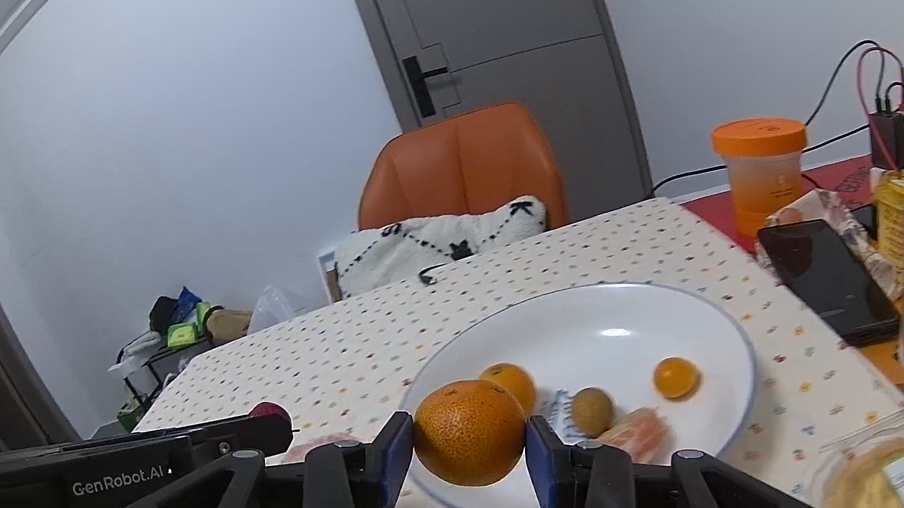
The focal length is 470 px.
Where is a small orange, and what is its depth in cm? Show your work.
Pixel: (470, 424)
Edge pixels: (469, 381), (469, 485)
Span in the image = 485 − 381 = 104 px
True span ≈ 3.1 cm
Distance from the camera = focal length × true span / span in the image = 470 × 3.1 / 104 = 14.0 cm
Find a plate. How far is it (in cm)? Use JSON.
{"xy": [606, 336], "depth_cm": 31.7}
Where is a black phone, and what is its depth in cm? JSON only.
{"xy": [815, 263], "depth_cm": 29.6}
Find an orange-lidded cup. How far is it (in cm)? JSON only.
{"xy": [763, 150], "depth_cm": 34.7}
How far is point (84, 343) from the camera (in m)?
1.904
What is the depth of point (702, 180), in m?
1.323
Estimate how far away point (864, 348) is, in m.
0.225
